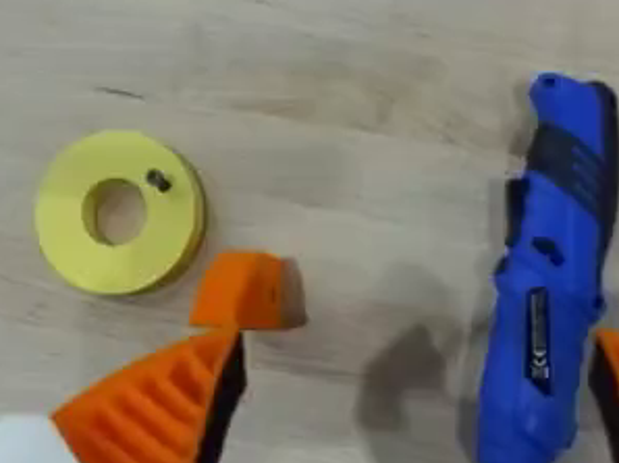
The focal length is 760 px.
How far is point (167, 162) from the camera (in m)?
0.41
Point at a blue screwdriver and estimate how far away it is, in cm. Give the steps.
Position in the image: (561, 196)
Edge pixels: (498, 297), (603, 310)
Apparent size = √((603 − 498)² + (310 − 297)²) = 106 px
Real size ≈ 5.2 cm
Depth = focal length × real size / apparent size = 760 × 5.2 / 106 = 37.3 cm
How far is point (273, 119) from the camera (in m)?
0.42
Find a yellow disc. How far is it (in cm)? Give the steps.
Position in the image: (113, 156)
Edge pixels: (36, 212), (204, 212)
Apparent size = 204 − 36 = 168 px
Real size ≈ 9.3 cm
Depth = focal length × real size / apparent size = 760 × 9.3 / 168 = 42.1 cm
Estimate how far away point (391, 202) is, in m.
0.41
